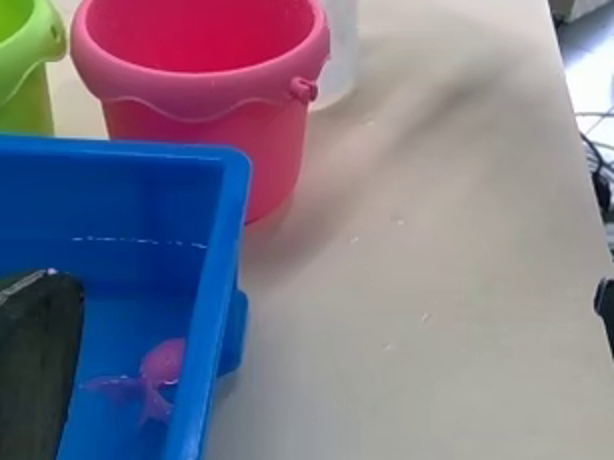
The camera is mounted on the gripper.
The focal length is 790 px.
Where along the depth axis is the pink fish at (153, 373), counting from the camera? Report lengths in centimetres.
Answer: The depth is 29.3 centimetres.
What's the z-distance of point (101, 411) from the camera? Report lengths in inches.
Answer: Depth: 11.1 inches.
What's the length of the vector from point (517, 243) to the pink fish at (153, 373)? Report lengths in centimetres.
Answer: I get 18.6 centimetres.
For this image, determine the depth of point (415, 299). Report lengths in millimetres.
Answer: 344 millimetres or so.
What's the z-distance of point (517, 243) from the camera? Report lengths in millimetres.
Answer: I'd estimate 377 millimetres.
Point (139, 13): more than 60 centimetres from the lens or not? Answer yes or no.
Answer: no
